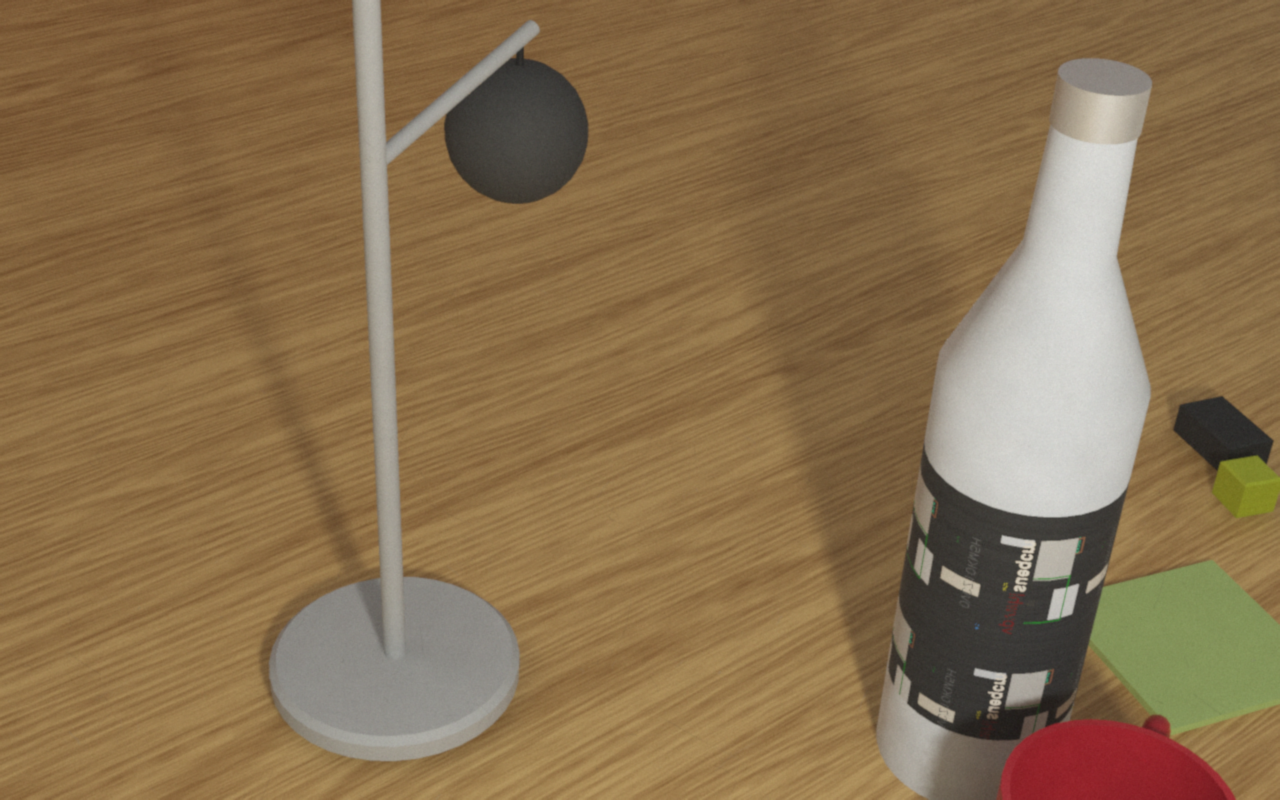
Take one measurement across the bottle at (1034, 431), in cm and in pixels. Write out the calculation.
Actual size ≈ 7.3 cm
Endpoints: (929, 414), (1136, 449)
Apparent size = √((1136 − 929)² + (449 − 414)²) = 210 px
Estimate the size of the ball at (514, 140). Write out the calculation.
Actual size ≈ 5.5 cm
Endpoints: (467, 182), (574, 89)
Apparent size = √((574 − 467)² + (182 − 89)²) = 142 px
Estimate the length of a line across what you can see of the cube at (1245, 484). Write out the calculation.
Actual size ≈ 2.9 cm
Endpoints: (1241, 458), (1251, 515)
Apparent size = √((1251 − 1241)² + (515 − 458)²) = 58 px
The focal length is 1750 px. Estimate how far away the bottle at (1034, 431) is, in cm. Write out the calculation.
Distance from the camera = focal length × actual size / apparent size = 1750 × 7.3 / 210 = 60.8 cm
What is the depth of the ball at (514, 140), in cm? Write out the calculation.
Distance from the camera = focal length × actual size / apparent size = 1750 × 5.5 / 142 = 67.8 cm
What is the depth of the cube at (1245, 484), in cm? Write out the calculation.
Distance from the camera = focal length × actual size / apparent size = 1750 × 2.9 / 58 = 87.5 cm
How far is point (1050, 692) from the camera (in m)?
0.673
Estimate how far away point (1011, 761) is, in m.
0.612
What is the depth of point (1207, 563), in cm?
83.8
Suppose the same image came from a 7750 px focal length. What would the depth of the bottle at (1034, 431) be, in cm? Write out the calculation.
Distance from the camera = focal length × actual size / apparent size = 7750 × 7.3 / 210 = 269.4 cm
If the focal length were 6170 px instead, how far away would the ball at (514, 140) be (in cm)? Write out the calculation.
Distance from the camera = focal length × actual size / apparent size = 6170 × 5.5 / 142 = 239.0 cm
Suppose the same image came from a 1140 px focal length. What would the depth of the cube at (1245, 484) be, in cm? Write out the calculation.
Distance from the camera = focal length × actual size / apparent size = 1140 × 2.9 / 58 = 57.0 cm
